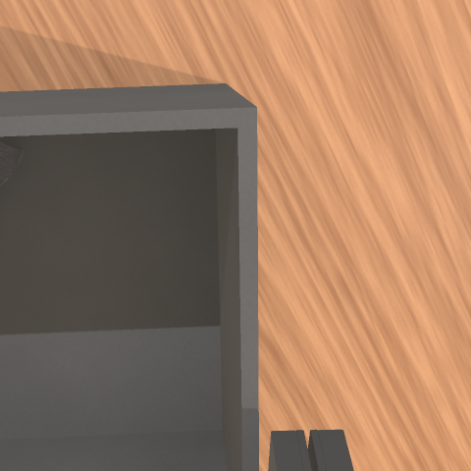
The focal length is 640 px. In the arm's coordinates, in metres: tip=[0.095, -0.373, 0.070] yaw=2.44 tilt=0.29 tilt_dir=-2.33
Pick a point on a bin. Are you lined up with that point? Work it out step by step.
Bin: at (37, 291)
Going straight down, the gripper lands at: (258, 308)
Offset right in the picture ≈ -0.063 m
Offset up in the picture ≈ 0.008 m
Picture right, in the arm's axes = (cos(yaw), sin(yaw)) = (cos(2.44), sin(2.44)) = (-0.764, 0.645)
Picture up, in the arm's axes = (-sin(yaw), cos(yaw)) = (-0.645, -0.764)
Move = offset right × picture right + offset up × picture up = -0.063 × (-0.764, 0.645) + 0.008 × (-0.645, -0.764) = (0.043, -0.047) m
Goal = tip + move = (0.095, -0.373) + (0.043, -0.047) = (0.138, -0.420) m
Length of the move = √(0.043² + (-0.047)²) = 0.064 m
Lined up (within 0.02 m)? 0.064 ≥ 0.02, so no
